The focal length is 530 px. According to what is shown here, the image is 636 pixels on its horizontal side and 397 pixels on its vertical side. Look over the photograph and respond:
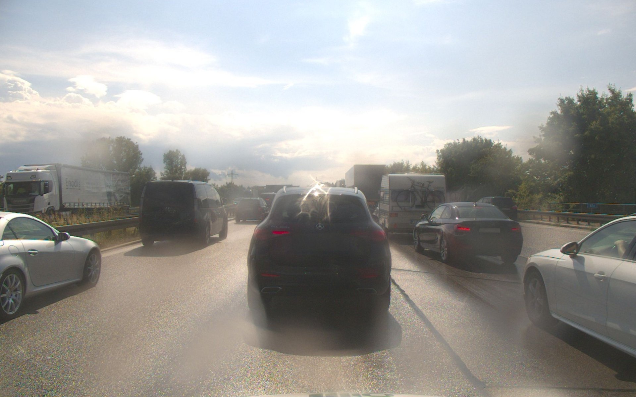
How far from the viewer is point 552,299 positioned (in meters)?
6.20

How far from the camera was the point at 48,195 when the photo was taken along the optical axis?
118ft

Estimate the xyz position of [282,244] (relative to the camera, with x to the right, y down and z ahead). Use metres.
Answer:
(-0.48, 0.55, 6.27)

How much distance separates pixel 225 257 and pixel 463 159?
2156 inches

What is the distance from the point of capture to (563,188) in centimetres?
4463

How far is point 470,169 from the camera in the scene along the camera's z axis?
63.4 metres

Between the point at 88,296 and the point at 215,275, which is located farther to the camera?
the point at 215,275

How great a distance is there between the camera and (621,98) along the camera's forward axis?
37.5m

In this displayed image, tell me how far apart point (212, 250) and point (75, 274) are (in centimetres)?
713

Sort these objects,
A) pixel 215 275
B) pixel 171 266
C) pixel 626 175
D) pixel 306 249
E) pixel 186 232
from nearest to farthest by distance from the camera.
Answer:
pixel 306 249 < pixel 215 275 < pixel 171 266 < pixel 186 232 < pixel 626 175

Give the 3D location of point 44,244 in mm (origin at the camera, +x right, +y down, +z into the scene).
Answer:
(-3959, 663, 7591)

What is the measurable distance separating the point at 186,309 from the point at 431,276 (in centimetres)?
521

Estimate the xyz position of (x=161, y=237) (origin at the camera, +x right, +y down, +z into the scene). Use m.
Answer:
(-4.63, 1.14, 15.34)

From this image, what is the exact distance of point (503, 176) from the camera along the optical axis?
57.6 metres

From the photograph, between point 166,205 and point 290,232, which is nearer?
point 290,232

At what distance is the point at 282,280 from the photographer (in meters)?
6.35

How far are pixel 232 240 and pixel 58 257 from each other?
11.8 metres

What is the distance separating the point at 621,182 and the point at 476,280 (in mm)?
30933

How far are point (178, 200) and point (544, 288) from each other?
37.5ft

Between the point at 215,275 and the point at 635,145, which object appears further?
the point at 635,145

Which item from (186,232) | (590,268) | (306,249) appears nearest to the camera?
(590,268)

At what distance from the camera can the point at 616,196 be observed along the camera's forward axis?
36723mm

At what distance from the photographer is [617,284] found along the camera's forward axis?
16.2 feet
